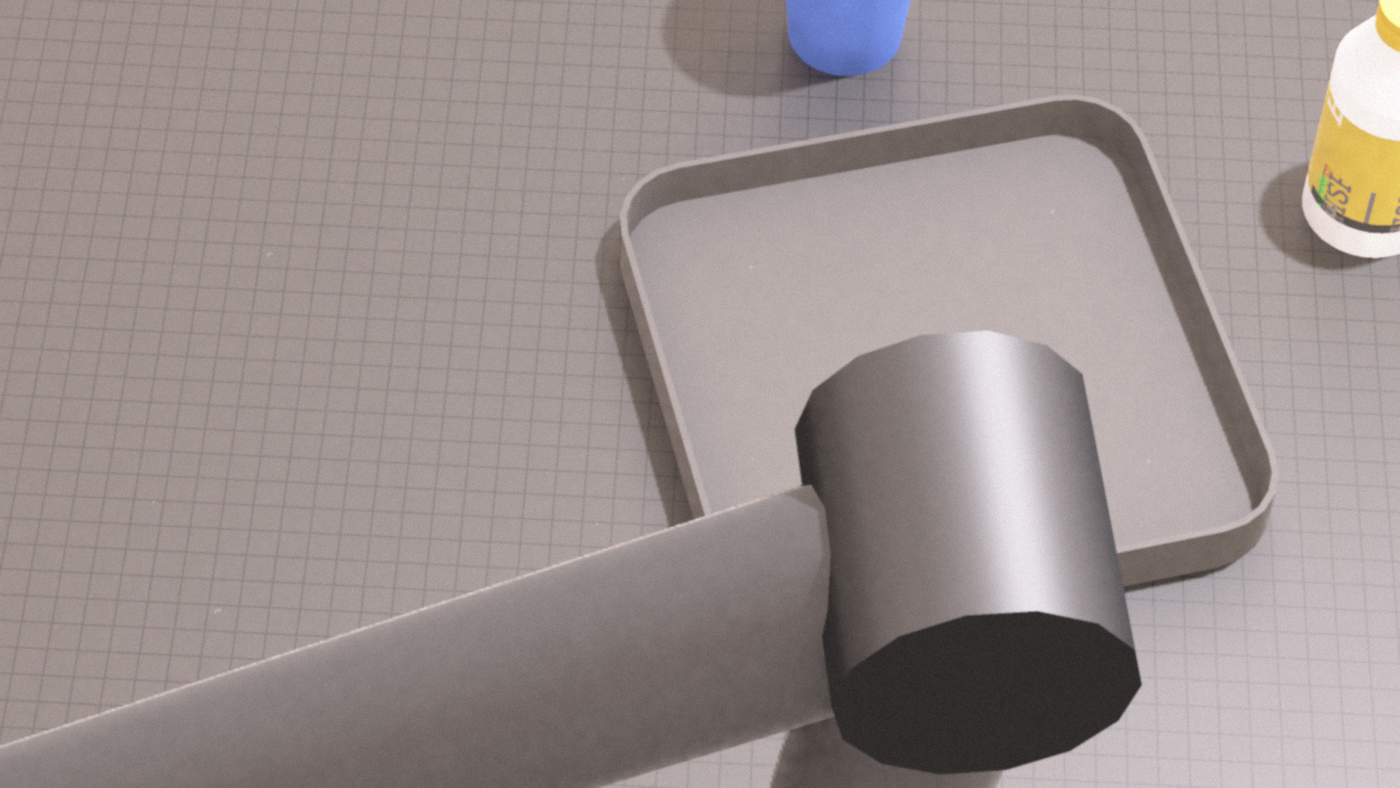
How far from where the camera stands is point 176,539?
4.536 ft

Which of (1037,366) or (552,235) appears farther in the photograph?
(552,235)

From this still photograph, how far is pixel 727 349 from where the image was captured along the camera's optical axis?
143.5 cm

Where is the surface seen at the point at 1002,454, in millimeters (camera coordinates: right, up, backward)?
(56, -11, -683)

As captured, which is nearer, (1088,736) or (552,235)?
(1088,736)

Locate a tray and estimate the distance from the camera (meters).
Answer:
[941, 256], 1.464 meters

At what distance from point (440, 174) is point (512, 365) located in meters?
0.100

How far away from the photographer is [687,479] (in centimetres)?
139.0

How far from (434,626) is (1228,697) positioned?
674mm

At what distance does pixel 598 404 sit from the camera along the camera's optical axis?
4.667 ft

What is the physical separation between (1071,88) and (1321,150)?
0.119 meters

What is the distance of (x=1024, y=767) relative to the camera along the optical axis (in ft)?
4.370

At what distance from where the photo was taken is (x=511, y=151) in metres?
1.495

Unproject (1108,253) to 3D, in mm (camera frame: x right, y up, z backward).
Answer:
(162, 56, -1467)

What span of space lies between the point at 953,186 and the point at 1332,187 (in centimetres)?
15.0

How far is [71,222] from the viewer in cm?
147.0

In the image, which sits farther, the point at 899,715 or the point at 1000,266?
the point at 1000,266

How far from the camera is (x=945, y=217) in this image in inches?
58.10
